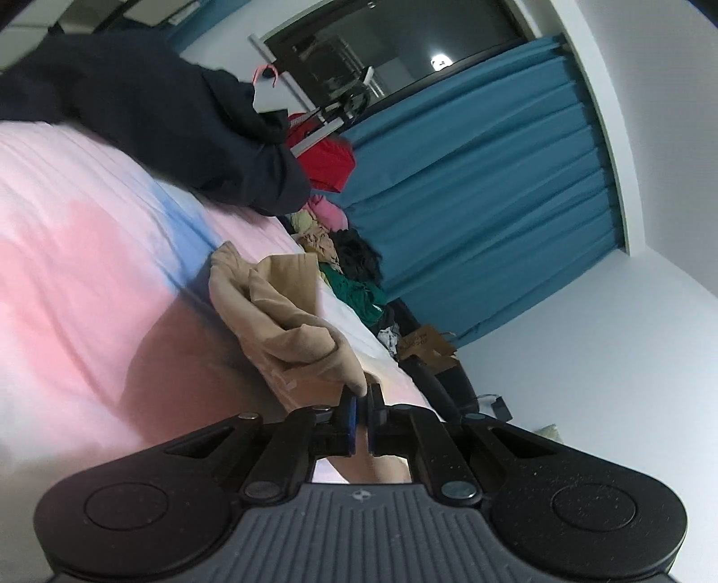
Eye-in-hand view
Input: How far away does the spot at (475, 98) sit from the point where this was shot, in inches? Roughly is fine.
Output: 59
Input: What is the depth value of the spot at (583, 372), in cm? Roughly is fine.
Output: 169
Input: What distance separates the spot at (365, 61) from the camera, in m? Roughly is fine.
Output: 1.56
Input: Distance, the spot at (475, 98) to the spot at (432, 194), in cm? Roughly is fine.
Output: 64
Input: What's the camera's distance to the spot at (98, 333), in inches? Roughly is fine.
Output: 9
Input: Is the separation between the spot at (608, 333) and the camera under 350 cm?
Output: yes
